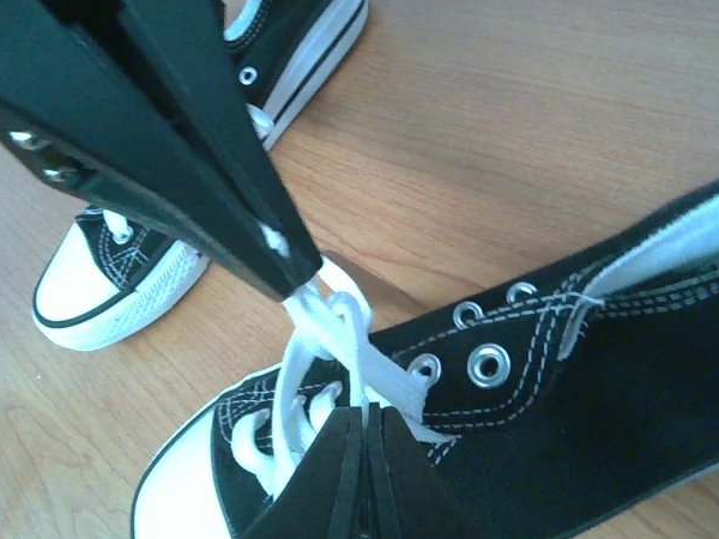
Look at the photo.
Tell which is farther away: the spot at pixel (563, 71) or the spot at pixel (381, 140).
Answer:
The spot at pixel (381, 140) is further away.
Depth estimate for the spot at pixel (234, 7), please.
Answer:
31.9 cm.
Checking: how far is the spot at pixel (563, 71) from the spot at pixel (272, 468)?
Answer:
Somewhere around 18.8 cm.
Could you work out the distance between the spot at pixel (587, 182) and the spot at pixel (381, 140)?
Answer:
Straight line: 9.5 cm.
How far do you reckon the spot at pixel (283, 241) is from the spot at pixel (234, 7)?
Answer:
About 28.7 cm, straight-line.
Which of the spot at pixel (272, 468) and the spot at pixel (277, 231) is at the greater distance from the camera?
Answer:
Probably the spot at pixel (272, 468).
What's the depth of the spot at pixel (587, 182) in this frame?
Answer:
Depth: 17.4 cm.
